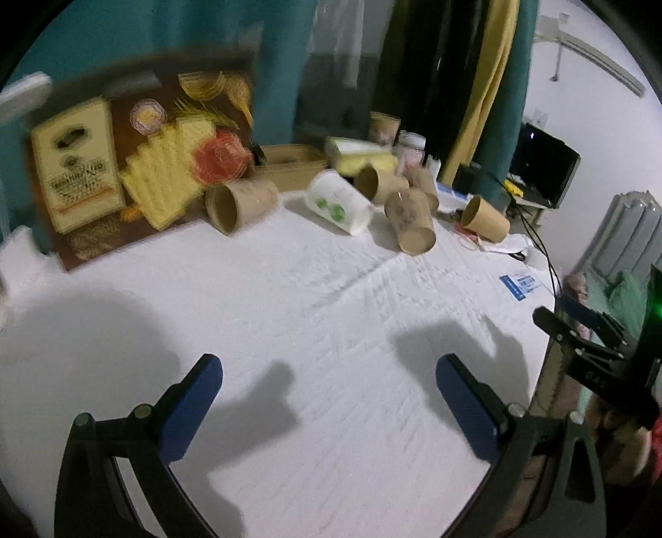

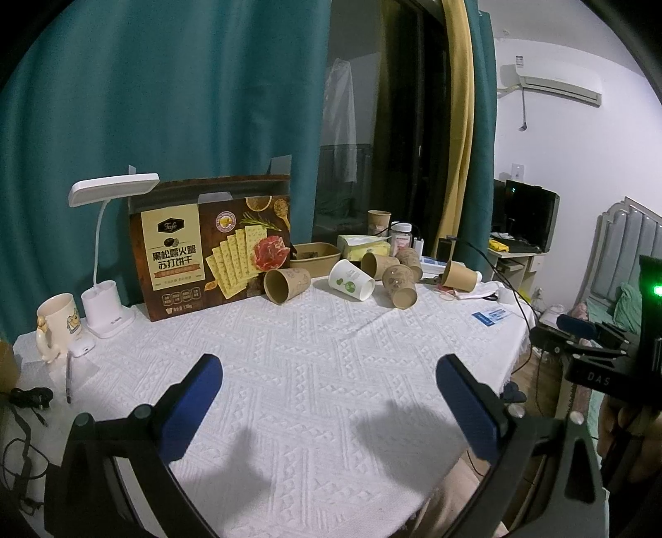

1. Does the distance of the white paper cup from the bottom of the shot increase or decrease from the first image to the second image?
decrease
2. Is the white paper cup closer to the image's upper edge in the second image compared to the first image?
no
